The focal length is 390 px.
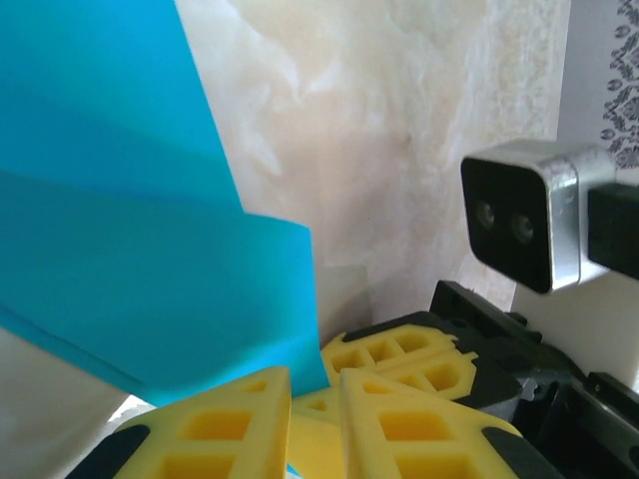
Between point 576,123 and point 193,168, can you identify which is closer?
point 193,168

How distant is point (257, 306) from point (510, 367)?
73 millimetres

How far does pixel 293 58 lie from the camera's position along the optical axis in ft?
0.383

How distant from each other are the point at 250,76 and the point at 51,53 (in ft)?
0.157

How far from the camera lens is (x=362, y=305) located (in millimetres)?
168

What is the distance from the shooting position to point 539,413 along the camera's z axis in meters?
0.108

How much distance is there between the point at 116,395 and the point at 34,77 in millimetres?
67

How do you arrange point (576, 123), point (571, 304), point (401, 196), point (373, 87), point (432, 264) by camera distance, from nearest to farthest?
point (571, 304)
point (373, 87)
point (401, 196)
point (432, 264)
point (576, 123)

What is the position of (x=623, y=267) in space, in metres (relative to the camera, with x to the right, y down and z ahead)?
(0.072, 0.006, 0.090)

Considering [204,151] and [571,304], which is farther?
[571,304]

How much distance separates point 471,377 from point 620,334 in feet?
0.146

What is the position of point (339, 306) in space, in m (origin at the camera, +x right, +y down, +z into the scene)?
(0.011, 0.025, 0.154)

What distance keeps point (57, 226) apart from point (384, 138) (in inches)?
4.94

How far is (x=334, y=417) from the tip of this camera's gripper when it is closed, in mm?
13

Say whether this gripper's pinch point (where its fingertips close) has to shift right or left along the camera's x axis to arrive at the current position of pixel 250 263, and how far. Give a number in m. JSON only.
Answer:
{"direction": "left", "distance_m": 0.019}

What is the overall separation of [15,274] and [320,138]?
9.3 centimetres

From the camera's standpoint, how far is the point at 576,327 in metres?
0.118

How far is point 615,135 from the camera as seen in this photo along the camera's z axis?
1.584 ft

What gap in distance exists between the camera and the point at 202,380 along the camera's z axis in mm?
105

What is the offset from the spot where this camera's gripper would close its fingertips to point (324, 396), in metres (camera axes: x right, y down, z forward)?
(0.003, 0.010, 0.018)

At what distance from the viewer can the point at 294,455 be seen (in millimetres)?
96

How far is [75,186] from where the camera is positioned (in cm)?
7.6

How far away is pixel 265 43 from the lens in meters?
0.108

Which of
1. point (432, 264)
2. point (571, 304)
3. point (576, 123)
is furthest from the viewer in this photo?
point (576, 123)

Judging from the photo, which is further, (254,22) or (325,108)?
(325,108)

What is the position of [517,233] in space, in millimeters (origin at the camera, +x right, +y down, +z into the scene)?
(56, -3, 108)

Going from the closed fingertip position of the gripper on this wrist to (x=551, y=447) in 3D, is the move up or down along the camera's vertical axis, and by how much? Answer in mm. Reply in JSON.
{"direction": "down", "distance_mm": 25}
